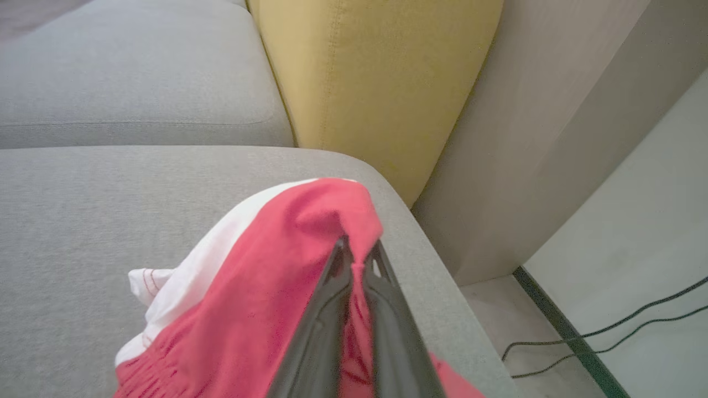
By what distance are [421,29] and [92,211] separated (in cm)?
45.9

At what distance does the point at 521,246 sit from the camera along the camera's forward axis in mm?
619

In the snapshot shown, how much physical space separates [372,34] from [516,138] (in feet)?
0.914

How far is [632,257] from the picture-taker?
49.3 centimetres

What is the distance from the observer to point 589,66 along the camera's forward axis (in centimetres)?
33.5

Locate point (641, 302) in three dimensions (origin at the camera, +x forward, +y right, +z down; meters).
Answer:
(0.484, 0.535, 0.151)

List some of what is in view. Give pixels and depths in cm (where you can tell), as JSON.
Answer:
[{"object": "red-and-white garment", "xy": [265, 288]}, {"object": "yellow cushion", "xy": [376, 83], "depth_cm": 43.4}]

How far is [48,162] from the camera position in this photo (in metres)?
0.267

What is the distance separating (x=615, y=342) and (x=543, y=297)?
0.163m

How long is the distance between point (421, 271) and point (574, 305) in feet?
1.787

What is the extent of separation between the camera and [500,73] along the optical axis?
0.451 meters

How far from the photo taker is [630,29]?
29.0cm

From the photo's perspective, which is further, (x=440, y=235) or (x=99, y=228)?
(x=440, y=235)

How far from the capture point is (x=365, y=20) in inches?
14.68

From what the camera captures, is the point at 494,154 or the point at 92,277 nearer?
the point at 92,277

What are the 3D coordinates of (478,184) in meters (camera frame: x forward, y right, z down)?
(0.526, 0.239, -0.071)

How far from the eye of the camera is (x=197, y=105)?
18.21 inches

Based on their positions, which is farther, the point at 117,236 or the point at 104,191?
the point at 104,191
